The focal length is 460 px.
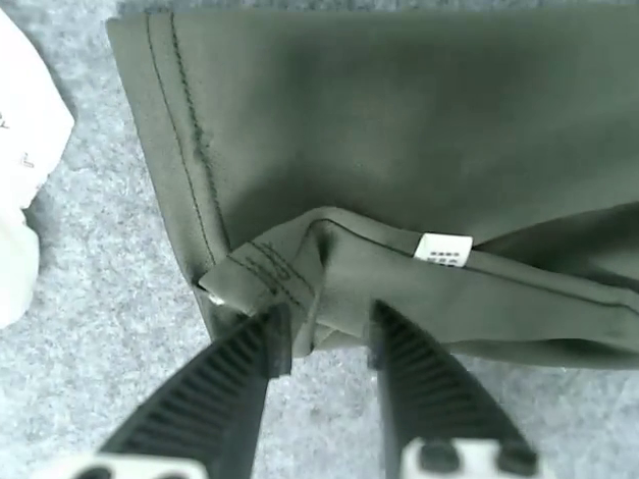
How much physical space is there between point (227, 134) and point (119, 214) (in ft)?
0.177

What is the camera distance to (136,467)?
0.072 m

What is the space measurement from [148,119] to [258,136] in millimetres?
36

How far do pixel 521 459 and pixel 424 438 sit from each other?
0.051 ft

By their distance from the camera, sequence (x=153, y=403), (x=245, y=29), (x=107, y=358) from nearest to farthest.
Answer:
(x=153, y=403), (x=245, y=29), (x=107, y=358)

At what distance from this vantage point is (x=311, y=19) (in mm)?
135

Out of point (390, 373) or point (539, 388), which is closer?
point (390, 373)

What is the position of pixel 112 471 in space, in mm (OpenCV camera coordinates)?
(-32, 35, 70)

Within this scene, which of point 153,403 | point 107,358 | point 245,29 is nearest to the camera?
point 153,403

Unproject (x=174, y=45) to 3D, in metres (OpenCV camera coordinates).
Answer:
(-0.042, -0.057, 0.136)

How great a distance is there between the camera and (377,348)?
113 mm

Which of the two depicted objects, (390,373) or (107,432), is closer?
(390,373)

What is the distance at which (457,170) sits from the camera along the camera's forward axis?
0.146 metres

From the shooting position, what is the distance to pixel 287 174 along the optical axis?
0.147 m

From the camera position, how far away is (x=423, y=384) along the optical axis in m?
0.095

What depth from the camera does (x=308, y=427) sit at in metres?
0.215

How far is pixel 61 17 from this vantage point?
0.446 feet

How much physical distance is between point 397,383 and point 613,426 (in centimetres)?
19.0

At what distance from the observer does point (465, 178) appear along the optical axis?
14.7cm

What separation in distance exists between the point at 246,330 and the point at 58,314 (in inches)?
4.26

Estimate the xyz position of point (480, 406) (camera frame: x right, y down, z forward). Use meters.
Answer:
(0.031, 0.032, 0.088)

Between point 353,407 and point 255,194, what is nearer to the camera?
point 255,194
